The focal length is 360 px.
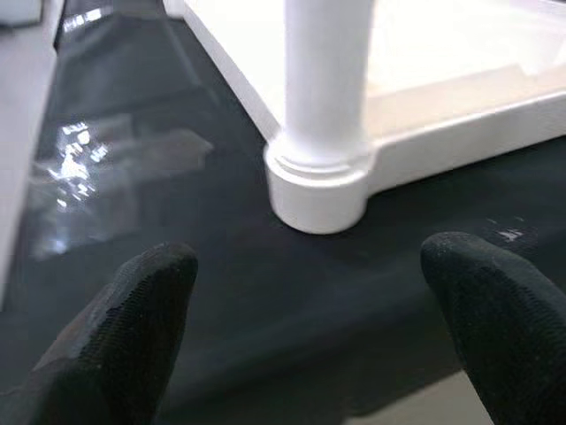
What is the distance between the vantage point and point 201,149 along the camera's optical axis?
0.266 metres

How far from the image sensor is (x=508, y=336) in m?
0.068

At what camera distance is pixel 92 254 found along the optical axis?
0.199 m

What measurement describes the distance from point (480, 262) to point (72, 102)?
355mm

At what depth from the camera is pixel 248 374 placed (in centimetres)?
15.0

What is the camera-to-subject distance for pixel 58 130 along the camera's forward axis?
0.290 m

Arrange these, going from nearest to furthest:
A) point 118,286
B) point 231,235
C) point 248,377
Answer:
point 118,286 → point 248,377 → point 231,235

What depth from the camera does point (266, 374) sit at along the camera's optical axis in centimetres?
15.5

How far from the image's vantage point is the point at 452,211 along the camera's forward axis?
21.3cm

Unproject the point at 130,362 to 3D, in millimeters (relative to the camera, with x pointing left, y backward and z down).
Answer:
(28, -65, 27)

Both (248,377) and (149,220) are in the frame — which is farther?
(149,220)

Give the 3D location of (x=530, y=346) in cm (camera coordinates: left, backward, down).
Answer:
(-4.3, -6.2, 2.3)

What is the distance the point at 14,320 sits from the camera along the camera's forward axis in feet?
0.561

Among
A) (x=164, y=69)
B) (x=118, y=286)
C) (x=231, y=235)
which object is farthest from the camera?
(x=164, y=69)

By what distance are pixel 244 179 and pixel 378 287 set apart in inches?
4.41

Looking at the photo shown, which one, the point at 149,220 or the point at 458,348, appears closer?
the point at 458,348

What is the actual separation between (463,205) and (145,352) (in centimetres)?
20.1

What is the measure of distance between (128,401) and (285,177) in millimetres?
138

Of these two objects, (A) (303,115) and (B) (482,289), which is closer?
(B) (482,289)

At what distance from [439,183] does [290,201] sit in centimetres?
10.0

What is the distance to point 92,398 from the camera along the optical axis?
0.056m

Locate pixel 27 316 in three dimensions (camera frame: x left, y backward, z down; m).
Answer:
(0.122, -0.172, 0.049)
